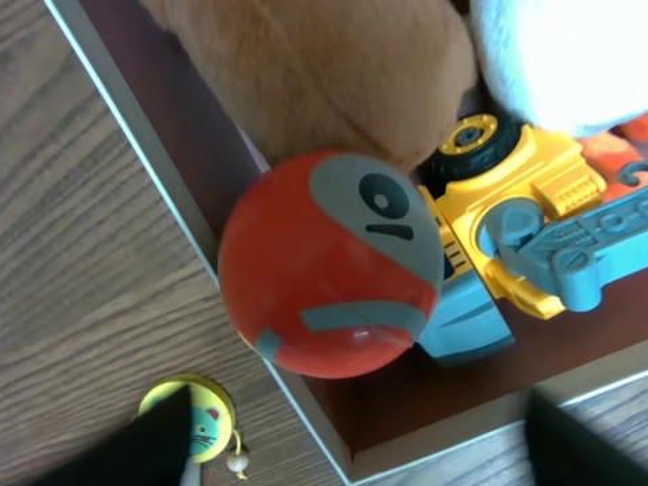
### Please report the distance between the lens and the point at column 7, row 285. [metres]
0.234 metres

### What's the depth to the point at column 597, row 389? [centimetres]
12.4 centimetres

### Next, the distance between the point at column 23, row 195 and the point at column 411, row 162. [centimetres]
18.8 centimetres

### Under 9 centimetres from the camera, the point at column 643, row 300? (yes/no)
no

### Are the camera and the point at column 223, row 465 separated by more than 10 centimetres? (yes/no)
yes

